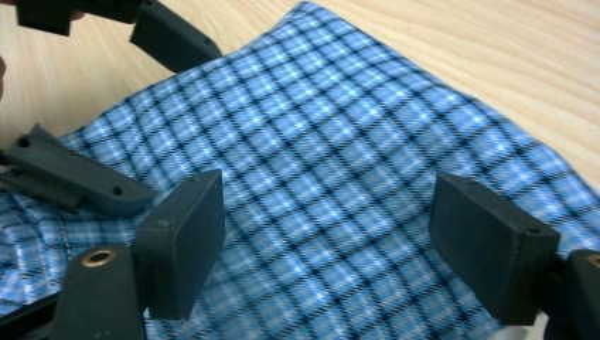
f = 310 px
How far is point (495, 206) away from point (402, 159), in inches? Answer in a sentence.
Between point (495, 206) and point (402, 159), the distance is 1.6 in.
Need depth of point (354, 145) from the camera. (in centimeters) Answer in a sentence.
Point (354, 145) appears at a camera distance of 11.0 cm.
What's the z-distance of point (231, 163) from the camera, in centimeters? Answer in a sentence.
The z-distance from the camera to point (231, 163) is 11.7 cm.
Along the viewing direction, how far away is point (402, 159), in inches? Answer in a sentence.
The camera is separated from point (402, 159) by 4.2 in.
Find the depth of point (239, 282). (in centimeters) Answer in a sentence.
The distance from the camera to point (239, 282) is 10.6 cm.
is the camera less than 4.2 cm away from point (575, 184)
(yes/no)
no
